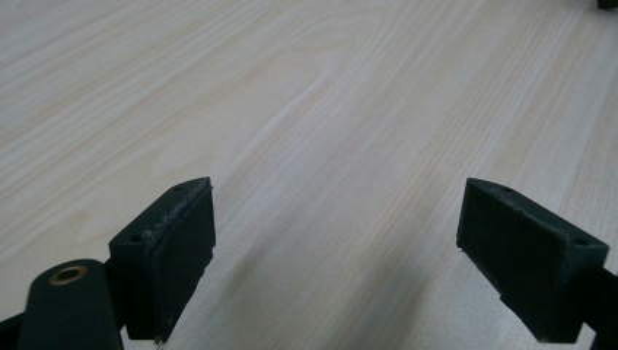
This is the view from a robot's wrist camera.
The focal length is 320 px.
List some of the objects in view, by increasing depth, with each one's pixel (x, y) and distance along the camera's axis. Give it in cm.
1. black object: [155, 266], 7.7 cm
2. black object: [548, 271], 8.0 cm

